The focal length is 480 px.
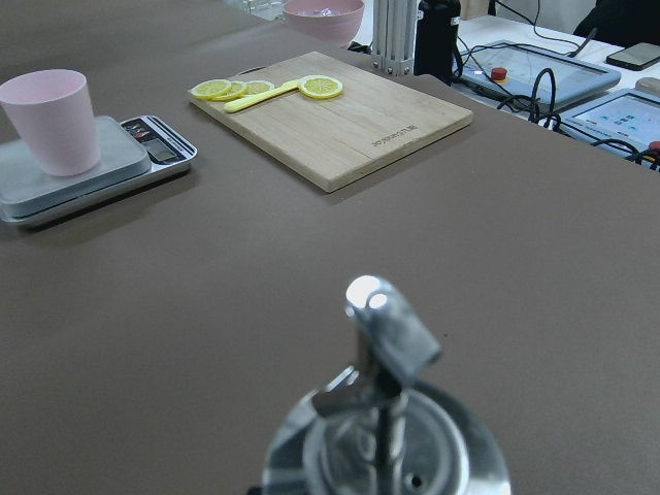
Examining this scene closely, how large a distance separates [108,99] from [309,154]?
0.382 meters

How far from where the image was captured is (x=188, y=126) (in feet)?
2.099

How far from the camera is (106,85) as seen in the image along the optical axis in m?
0.769

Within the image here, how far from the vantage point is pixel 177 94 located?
2.386ft

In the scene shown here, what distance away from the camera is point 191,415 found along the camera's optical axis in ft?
1.016

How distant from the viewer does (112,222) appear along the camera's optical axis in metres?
0.478

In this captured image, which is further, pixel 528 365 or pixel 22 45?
pixel 22 45

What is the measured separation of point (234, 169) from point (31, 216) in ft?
0.679

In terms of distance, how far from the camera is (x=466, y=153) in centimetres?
55.4

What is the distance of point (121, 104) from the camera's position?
2.310ft

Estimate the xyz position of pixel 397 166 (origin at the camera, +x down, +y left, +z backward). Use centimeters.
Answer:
(-9.0, -7.5, -53.9)

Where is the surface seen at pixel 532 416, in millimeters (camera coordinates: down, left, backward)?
(107, -127, -300)

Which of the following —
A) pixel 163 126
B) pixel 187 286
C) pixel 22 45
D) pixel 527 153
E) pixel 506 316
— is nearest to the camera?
pixel 506 316

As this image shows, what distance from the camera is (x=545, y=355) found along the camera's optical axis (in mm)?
335

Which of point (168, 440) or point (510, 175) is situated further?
point (510, 175)

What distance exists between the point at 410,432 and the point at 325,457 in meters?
0.035

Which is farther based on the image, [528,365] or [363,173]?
[363,173]

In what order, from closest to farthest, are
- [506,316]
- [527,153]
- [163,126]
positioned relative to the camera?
1. [506,316]
2. [527,153]
3. [163,126]

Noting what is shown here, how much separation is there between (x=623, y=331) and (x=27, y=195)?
20.66 inches

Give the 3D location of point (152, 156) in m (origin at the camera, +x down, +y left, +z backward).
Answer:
(-0.101, 0.201, -0.535)

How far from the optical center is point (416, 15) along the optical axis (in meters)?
0.689

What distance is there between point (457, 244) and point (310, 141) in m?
0.222

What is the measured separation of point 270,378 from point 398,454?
16.3 centimetres
